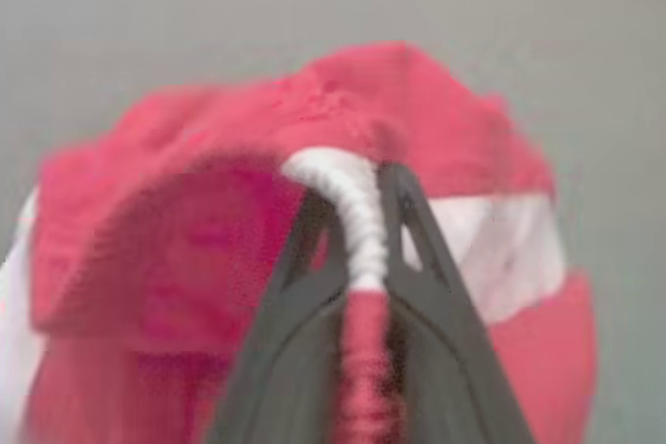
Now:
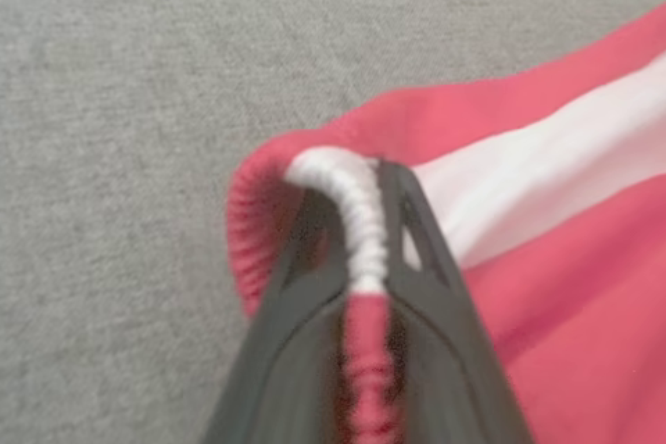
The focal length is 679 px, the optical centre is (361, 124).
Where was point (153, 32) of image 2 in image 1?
out of view
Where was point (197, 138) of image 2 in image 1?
out of view
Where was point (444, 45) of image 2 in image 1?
out of view
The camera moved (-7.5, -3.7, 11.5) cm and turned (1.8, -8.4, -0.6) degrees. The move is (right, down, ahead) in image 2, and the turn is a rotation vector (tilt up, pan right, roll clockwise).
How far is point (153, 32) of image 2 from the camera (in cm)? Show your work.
Same point in image 1: out of view, so can't triangulate
Estimated depth ~ 15.8 cm
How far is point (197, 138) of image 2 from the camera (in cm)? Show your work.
Same point in image 1: out of view, so can't triangulate
Estimated depth ~ 14.2 cm
